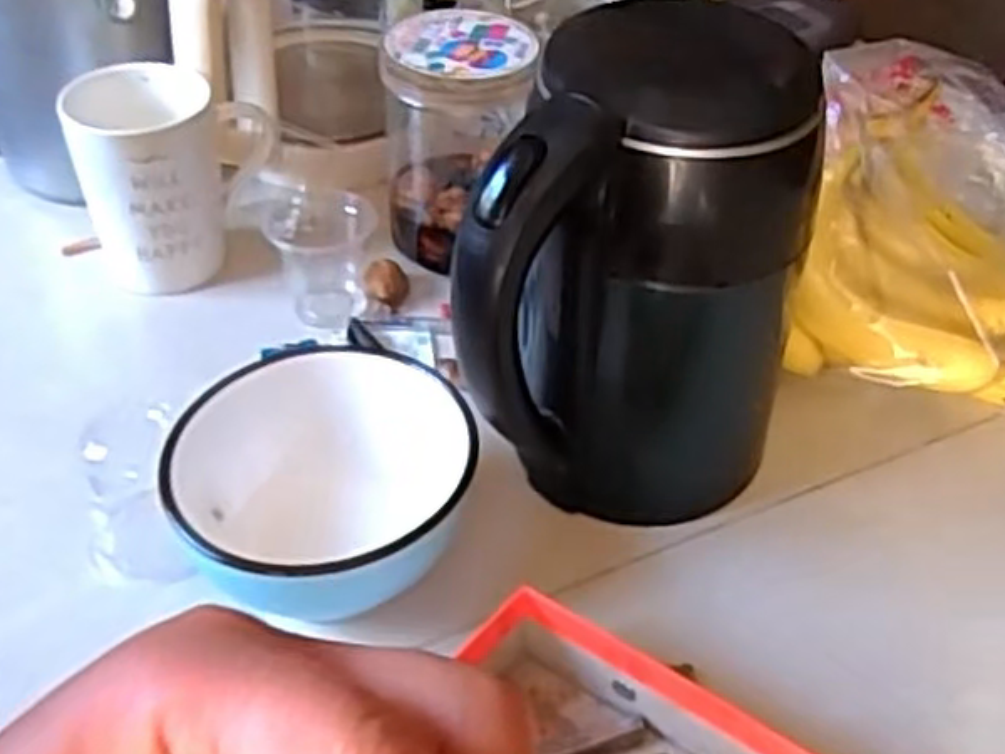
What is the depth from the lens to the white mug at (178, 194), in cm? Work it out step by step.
Opposite edges: (165, 64), (165, 296)
True span across the line of sight ≈ 14.4 cm
Span in pixels = 296 - 64 = 232 px
Focal length ≈ 1080 px
Depth = focal length × true span / span in pixels = 1080 × 14.4 / 232 = 67.0 cm
